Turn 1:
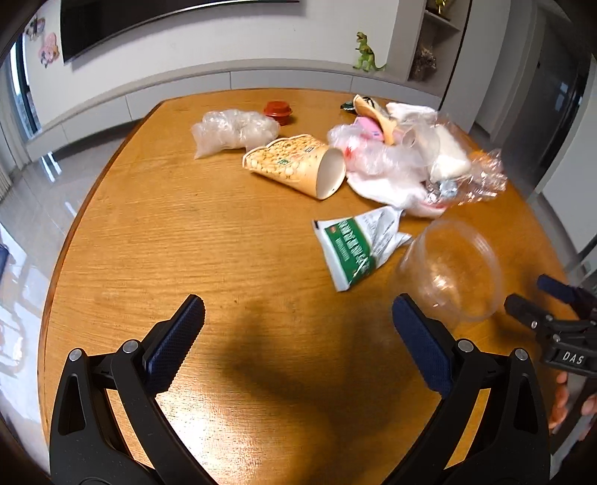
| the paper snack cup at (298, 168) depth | 19.0cm |
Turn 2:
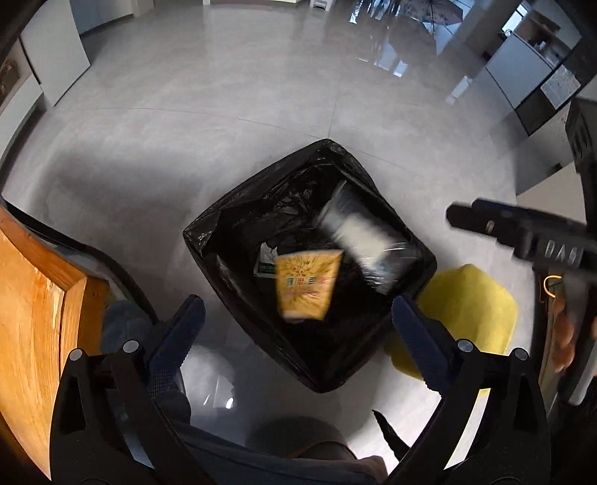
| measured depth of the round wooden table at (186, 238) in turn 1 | 17.5cm |
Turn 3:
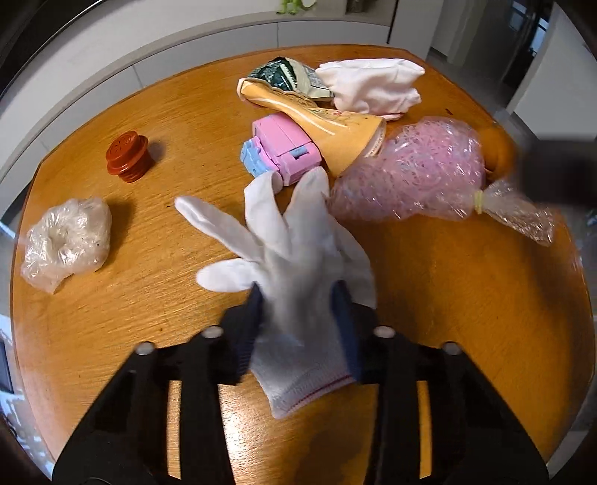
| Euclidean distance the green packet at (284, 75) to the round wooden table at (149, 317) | 23.5cm |
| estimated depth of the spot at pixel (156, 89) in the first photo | 81.5cm |
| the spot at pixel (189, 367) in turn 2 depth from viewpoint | 43.5cm |
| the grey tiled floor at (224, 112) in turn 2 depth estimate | 63.4cm |
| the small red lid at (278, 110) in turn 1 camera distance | 28.3cm |
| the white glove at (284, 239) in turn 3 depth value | 12.7cm |
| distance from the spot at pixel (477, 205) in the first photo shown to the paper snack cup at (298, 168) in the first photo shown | 24.8cm |
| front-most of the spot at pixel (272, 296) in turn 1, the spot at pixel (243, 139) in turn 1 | the spot at pixel (272, 296) in turn 1 |
